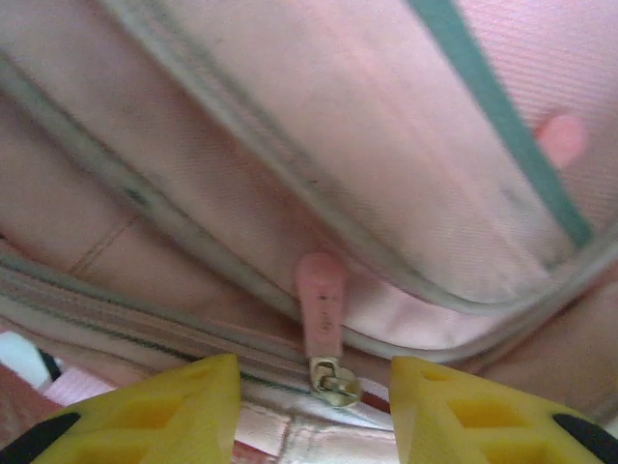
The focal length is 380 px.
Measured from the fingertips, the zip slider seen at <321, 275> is 2.5 cm away.
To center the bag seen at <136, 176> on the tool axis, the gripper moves 4.1 cm to the left and 4.5 cm up.
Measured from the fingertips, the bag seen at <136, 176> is 6.3 cm away.
